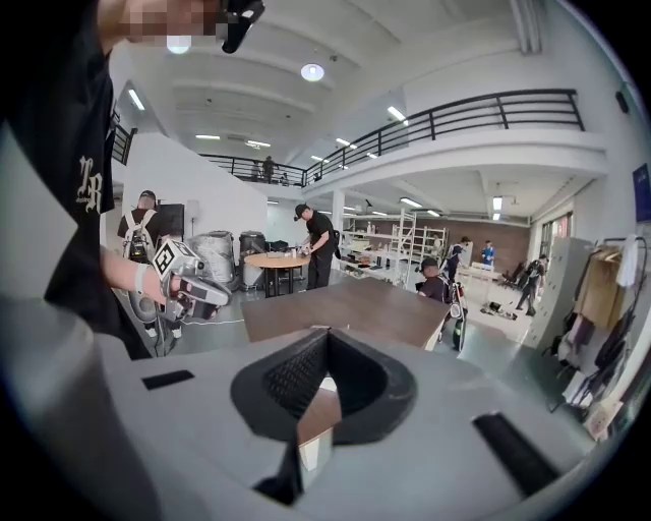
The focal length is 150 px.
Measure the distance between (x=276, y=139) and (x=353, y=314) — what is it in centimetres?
696.7

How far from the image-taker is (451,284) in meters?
1.507

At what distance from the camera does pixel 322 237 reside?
2406mm

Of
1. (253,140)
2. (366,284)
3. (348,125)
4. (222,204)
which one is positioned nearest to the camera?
(366,284)

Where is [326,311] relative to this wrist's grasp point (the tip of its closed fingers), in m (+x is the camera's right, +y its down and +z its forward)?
(-0.024, 0.303, 0.806)

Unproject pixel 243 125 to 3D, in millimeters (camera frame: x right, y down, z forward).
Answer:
(-3177, -4669, 4180)

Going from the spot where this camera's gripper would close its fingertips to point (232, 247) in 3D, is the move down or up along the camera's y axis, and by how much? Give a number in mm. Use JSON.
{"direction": "up", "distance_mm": 171}

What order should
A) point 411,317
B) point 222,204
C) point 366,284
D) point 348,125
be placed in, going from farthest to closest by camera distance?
point 348,125
point 222,204
point 366,284
point 411,317

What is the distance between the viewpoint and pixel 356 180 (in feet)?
11.599

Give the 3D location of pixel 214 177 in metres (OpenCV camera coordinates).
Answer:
(-2.890, -1.892, 3.041)

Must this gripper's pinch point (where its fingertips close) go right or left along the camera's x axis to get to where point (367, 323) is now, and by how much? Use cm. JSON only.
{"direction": "right", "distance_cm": 21.2}

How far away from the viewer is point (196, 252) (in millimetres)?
2164

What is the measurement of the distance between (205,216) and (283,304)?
143.79 inches

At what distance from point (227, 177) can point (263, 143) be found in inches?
132.97

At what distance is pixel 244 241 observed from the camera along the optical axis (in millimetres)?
3327

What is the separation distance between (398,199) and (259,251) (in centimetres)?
391.4

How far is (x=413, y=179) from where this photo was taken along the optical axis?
2.705 metres

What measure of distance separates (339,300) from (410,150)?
3.139 m

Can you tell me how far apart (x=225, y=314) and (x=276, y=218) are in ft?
14.534

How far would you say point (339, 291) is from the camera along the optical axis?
1.277 metres

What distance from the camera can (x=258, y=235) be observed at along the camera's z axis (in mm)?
3469

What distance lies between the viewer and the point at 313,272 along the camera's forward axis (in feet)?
8.459

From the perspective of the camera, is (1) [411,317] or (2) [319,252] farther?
(2) [319,252]

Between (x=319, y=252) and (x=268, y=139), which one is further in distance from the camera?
(x=268, y=139)

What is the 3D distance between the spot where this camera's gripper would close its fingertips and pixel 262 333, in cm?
68.8

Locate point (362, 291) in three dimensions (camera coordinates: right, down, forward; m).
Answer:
(0.277, 0.328, 1.310)

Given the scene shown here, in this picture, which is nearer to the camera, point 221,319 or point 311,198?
point 221,319
